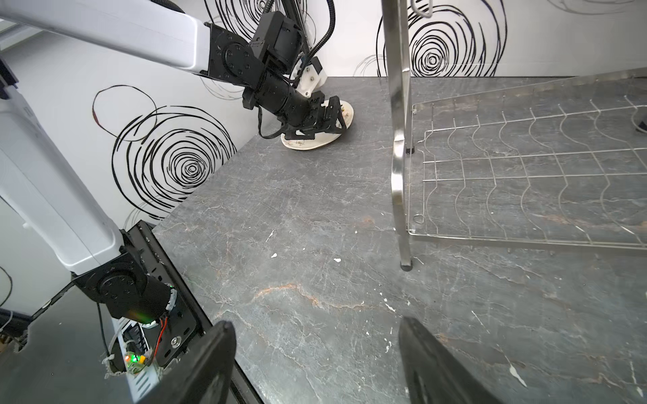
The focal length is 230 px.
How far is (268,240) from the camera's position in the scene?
0.42m

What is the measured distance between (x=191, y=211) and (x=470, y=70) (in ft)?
2.52

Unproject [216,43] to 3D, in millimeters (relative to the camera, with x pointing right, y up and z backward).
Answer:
(-129, 190, -292)

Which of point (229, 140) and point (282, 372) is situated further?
point (229, 140)

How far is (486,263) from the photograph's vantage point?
0.28 metres

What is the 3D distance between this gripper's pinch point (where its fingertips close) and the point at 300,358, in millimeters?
237

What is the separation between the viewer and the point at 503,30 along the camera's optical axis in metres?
0.48

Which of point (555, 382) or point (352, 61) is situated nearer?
point (555, 382)

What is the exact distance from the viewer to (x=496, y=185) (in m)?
0.34

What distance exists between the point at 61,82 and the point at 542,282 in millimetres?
842

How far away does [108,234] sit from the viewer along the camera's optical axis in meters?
0.29

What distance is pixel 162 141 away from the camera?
60.1 centimetres

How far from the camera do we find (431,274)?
0.30 m

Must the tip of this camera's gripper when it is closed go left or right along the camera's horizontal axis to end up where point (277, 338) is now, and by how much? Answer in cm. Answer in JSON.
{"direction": "left", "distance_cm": 5.1}

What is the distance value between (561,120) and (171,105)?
2.707 feet

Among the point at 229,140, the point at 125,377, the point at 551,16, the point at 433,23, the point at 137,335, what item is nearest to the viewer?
the point at 125,377

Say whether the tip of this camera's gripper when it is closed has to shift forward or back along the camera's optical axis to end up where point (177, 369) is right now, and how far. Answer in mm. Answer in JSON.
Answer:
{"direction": "back", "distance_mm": 28}

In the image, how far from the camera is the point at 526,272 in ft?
0.86

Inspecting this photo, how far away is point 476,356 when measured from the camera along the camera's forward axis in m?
0.23

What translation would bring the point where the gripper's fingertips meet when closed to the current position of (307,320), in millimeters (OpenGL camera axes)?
(-10, -105, -218)

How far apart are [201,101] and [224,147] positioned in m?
0.14

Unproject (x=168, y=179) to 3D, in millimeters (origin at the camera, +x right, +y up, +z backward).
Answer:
(-415, 56, -634)

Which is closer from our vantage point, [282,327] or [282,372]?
[282,372]

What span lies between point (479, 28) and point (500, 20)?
0.122 feet

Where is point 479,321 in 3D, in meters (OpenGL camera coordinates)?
(0.182, -0.126, -0.251)

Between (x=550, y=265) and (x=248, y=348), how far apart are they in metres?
0.39

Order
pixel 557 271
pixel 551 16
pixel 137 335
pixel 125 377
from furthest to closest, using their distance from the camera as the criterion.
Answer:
pixel 551 16 > pixel 137 335 > pixel 125 377 > pixel 557 271
